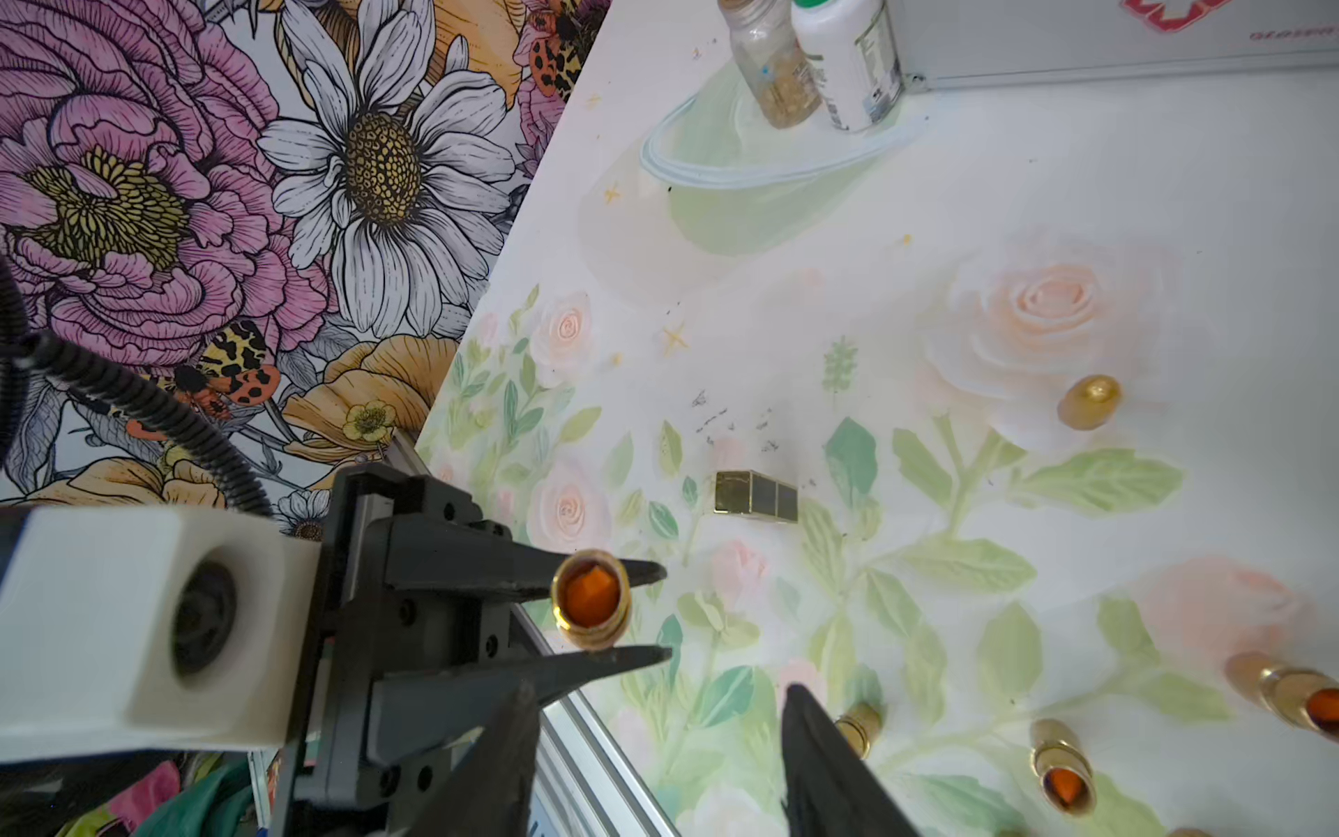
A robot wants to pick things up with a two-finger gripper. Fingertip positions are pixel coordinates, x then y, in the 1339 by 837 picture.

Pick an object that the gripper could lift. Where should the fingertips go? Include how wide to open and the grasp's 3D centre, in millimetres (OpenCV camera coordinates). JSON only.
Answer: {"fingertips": [[1038, 394], [1135, 427]], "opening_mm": 39, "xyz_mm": [212, -13, 232]}

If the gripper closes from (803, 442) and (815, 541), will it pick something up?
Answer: No

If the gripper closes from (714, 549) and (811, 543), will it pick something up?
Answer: No

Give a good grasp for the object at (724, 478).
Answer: [[750, 445], [762, 555]]

